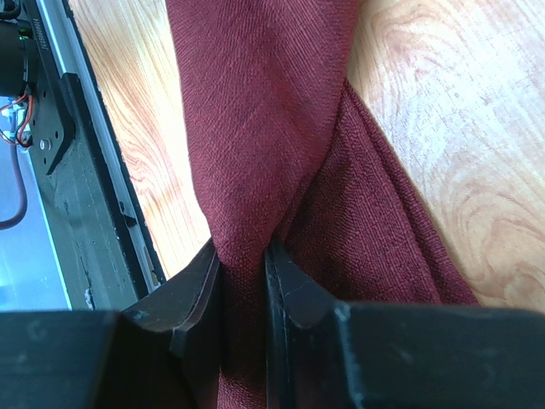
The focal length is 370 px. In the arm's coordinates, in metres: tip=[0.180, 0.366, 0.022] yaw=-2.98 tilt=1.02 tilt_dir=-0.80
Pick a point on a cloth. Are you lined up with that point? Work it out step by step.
Cloth: pixel (300, 178)
Going straight down, the gripper lands at: (262, 240)
Gap right in the image: about 0.031 m
Gap up in the image: about 0.027 m
Image right, in the arm's axes = (cos(yaw), sin(yaw)) = (cos(-2.98), sin(-2.98)) = (-0.987, -0.161)
Image up, in the arm's axes = (-sin(yaw), cos(yaw)) = (0.161, -0.987)
Move = gap right * image right + gap up * image up = 0.031 * (-0.987, -0.161) + 0.027 * (0.161, -0.987) = (-0.026, -0.032) m
New position = tip + move = (0.180, 0.366) + (-0.026, -0.032) = (0.154, 0.334) m
Distance to move = sqrt((-0.026)^2 + (-0.032)^2) = 0.041 m
Lined up (within 0.02 m)? 0.041 >= 0.02, so no
